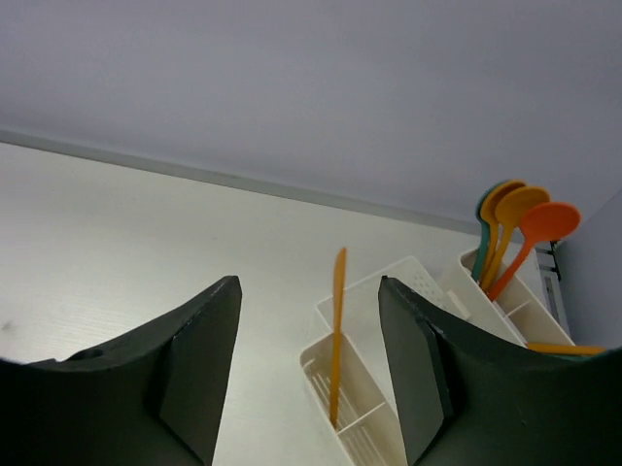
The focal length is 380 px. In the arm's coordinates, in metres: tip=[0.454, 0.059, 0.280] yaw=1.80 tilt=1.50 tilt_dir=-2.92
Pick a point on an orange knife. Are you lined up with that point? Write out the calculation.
Orange knife: at (337, 331)
Where the gripper would land, going straight down: (280, 424)
Error right in the picture ≈ 0.038 m
Error up in the picture ≈ 0.044 m
Picture right, in the arm's axes = (cos(yaw), sin(yaw)) = (cos(1.80), sin(1.80)) = (-0.227, 0.974)
Picture up, in the arm's axes = (-sin(yaw), cos(yaw)) = (-0.974, -0.227)
Move = error right · picture right + error up · picture up = 0.038 · (-0.227, 0.974) + 0.044 · (-0.974, -0.227) = (-0.051, 0.027) m
New position = tip + move = (0.454, 0.059) + (-0.051, 0.027) = (0.403, 0.086) m
Distance to move = √((-0.051)² + 0.027²) = 0.058 m
Lined up (within 0.02 m)? 0.058 ≥ 0.02, so no
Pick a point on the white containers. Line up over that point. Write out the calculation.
White containers: at (362, 420)
Where the gripper would land, going straight down: (280, 424)
Error right in the picture ≈ 0.056 m
Error up in the picture ≈ -0.017 m
Picture right, in the arm's axes = (cos(yaw), sin(yaw)) = (cos(1.80), sin(1.80)) = (-0.227, 0.974)
Picture up, in the arm's axes = (-sin(yaw), cos(yaw)) = (-0.974, -0.227)
Move = error right · picture right + error up · picture up = 0.056 · (-0.227, 0.974) + (-0.017) · (-0.974, -0.227) = (0.004, 0.058) m
New position = tip + move = (0.454, 0.059) + (0.004, 0.058) = (0.458, 0.117) m
Distance to move = √(0.004² + 0.058²) = 0.058 m
Lined up before moving (within 0.02 m)? 0.058 ≥ 0.02, so no
